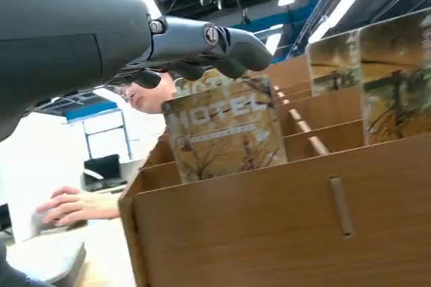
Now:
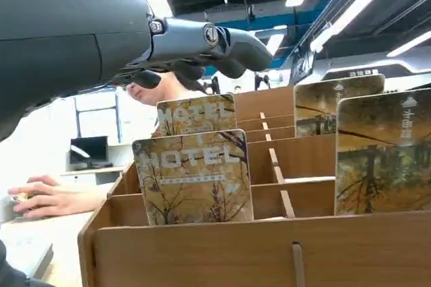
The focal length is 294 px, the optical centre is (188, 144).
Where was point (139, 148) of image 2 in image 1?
[168, 108]
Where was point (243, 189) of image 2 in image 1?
[273, 135]
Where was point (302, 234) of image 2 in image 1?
[337, 168]
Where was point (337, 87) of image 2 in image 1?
[349, 40]
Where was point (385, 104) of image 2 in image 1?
[403, 27]
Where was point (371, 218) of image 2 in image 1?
[406, 141]
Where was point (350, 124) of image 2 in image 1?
[372, 53]
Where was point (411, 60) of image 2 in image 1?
hidden
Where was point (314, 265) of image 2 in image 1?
[355, 196]
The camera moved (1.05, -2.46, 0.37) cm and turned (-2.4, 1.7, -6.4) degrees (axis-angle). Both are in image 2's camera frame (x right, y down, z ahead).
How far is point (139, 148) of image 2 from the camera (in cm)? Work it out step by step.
Same point in image 1: (168, 108)
Lens distortion: small
Corrected for the turn = (168, 108) rotated by (2.4, -1.7, 6.4) degrees = (164, 93)
Shift in y = 93 − 148 = -55 px
Pixels from centre = 93 − 144 = -51 px
Depth = (focal length × move down − pixels from centre × move ahead) ÷ shift = (294 × (-2.46) − (-51) × 0.37) ÷ (-55) = (-723.24 − (-18.87)) ÷ (-55) = -704.37 ÷ (-55) = 12.8 cm
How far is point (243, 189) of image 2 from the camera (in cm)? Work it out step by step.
Same point in image 1: (273, 135)
Lens distortion: small
Corrected for the turn = (273, 135) rotated by (2.4, -1.7, 6.4) degrees = (265, 132)
Shift in y = 132 − 189 = -57 px
Pixels from centre = 132 − 144 = -12 px
Depth = (focal length × move down − pixels from centre × move ahead) ÷ shift = (294 × (-2.46) − (-12) × 0.37) ÷ (-57) = (-723.24 − (-4.44)) ÷ (-57) = -718.8 ÷ (-57) = 12.6 cm
